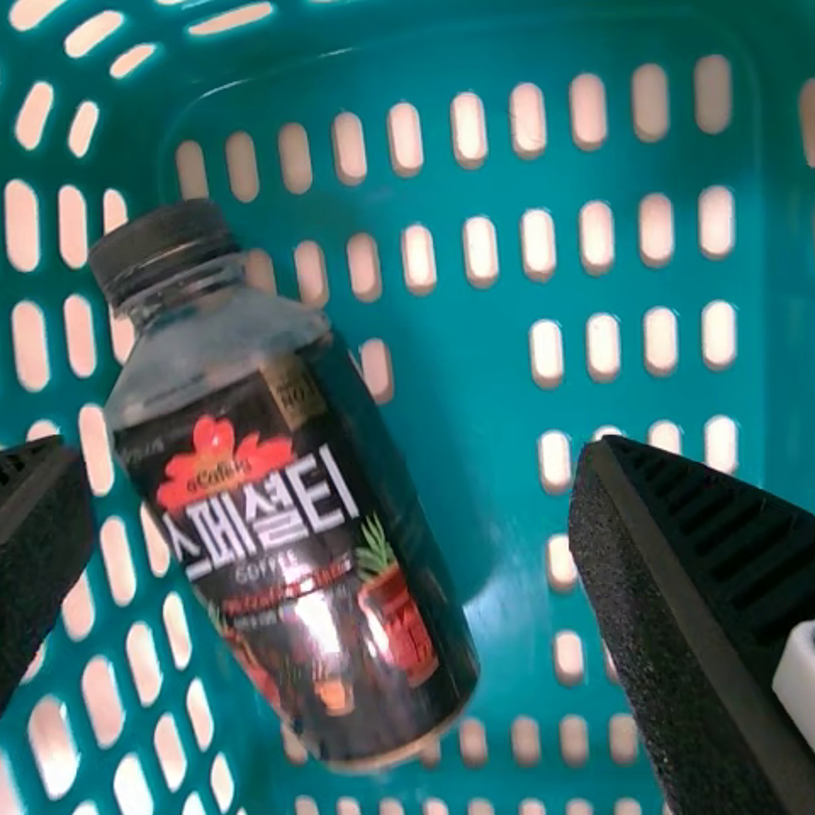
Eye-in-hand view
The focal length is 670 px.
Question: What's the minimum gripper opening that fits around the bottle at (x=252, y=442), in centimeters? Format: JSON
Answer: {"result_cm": 6.8}

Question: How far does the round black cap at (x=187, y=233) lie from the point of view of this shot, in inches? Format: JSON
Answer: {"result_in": 6.9}

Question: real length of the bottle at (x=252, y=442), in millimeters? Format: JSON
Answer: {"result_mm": 163}

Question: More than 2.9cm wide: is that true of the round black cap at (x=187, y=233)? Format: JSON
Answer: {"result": false}

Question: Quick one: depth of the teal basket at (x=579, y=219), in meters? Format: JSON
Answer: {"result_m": 0.208}

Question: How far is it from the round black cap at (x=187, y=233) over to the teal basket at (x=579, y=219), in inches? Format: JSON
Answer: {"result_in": 4.7}

